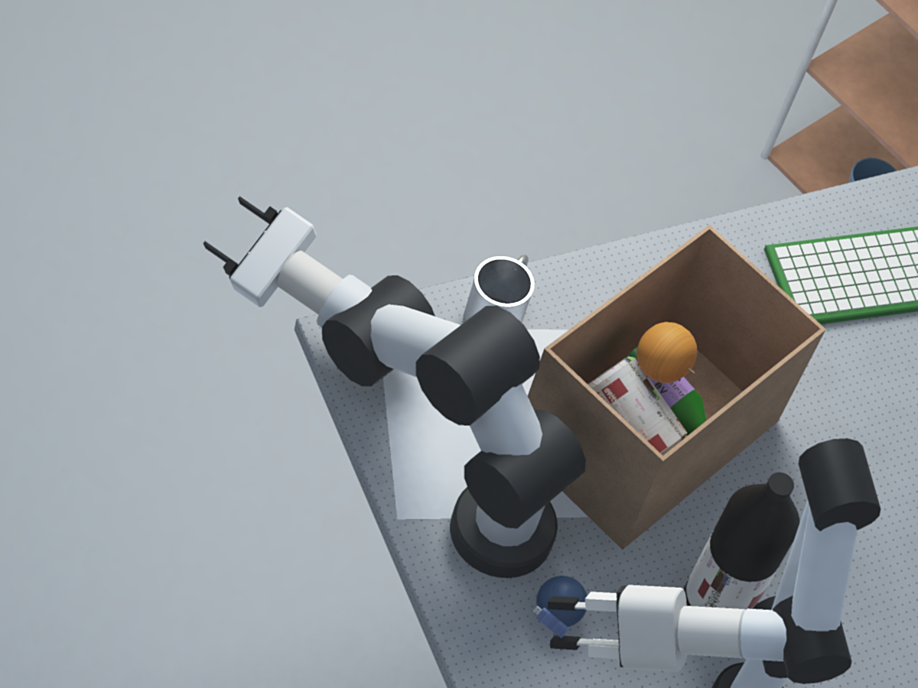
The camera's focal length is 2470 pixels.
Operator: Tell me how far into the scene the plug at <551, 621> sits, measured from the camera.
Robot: 2.69 m
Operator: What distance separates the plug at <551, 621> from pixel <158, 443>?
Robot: 1.38 m
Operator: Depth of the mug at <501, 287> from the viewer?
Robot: 3.23 m
